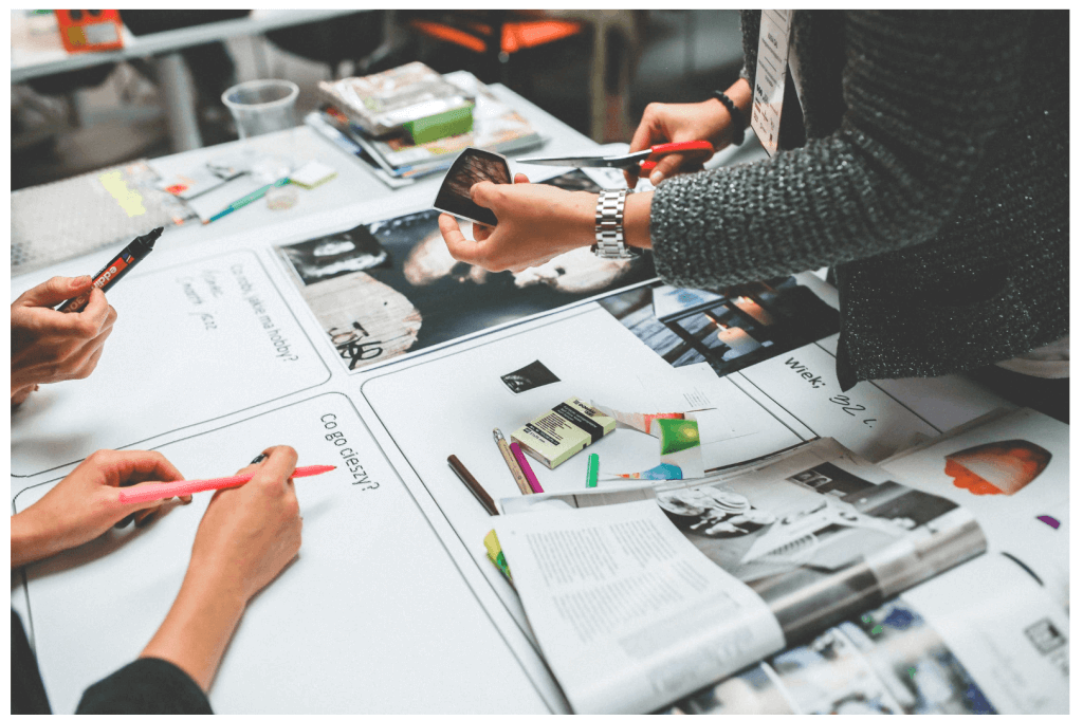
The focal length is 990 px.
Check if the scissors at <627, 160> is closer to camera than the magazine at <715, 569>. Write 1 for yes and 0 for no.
0
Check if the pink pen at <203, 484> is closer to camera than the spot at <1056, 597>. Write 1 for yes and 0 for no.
0
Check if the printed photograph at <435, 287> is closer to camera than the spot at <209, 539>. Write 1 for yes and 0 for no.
0
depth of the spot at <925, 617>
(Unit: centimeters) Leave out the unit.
70.7
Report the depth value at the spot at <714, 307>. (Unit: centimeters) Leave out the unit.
111.1
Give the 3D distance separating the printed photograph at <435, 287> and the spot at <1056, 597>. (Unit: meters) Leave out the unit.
0.717
